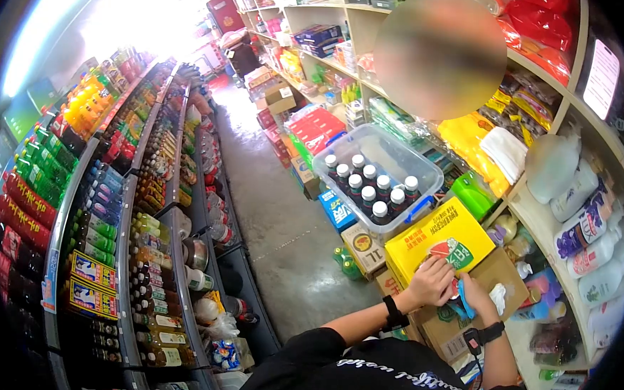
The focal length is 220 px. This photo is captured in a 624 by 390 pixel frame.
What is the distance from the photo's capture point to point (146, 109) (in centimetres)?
116.8

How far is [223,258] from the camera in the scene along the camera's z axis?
1549mm

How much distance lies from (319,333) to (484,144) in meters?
0.623

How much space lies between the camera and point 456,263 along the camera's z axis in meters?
0.454

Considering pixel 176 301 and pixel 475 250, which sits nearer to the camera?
pixel 475 250

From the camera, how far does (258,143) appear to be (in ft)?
7.651

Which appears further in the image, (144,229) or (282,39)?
(282,39)

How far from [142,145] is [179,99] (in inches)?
46.61

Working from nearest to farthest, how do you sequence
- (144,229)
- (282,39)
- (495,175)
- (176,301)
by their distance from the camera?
(495,175)
(176,301)
(144,229)
(282,39)

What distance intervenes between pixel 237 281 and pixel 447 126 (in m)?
1.555

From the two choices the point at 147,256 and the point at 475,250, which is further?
the point at 147,256

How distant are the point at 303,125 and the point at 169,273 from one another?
3.330ft

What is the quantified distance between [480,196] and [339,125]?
0.750m

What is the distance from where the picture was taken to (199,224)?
1350 mm

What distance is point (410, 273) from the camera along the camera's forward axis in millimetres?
488

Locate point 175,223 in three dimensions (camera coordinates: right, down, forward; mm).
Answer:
(-738, 160, 1004)

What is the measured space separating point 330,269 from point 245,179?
120.7 cm

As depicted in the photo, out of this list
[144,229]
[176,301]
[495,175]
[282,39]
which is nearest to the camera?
[495,175]

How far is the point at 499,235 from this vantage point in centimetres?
50.2

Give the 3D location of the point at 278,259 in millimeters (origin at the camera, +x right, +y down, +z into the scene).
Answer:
(-257, 497, 1614)

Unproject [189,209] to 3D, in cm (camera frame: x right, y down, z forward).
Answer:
(-90.6, 11.5, 144.1)

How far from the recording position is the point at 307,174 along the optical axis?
1.184 metres

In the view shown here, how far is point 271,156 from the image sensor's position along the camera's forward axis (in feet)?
7.111
